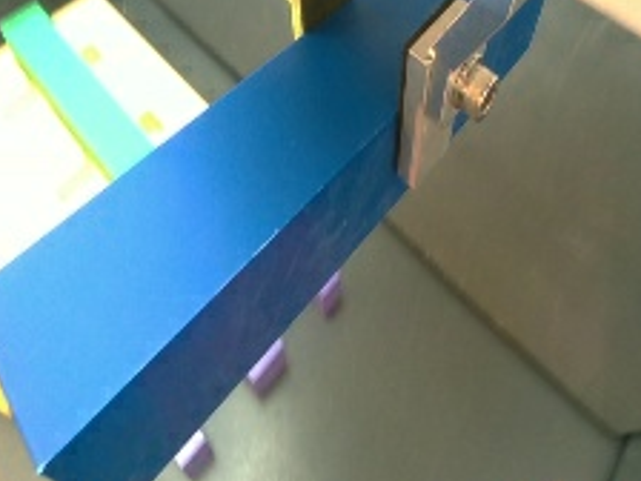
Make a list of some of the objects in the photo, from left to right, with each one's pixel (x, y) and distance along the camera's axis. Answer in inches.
green bar: [78, 98]; 14.7 in
purple block: [196, 453]; 12.0 in
purple block: [270, 367]; 13.3 in
purple block: [330, 296]; 14.6 in

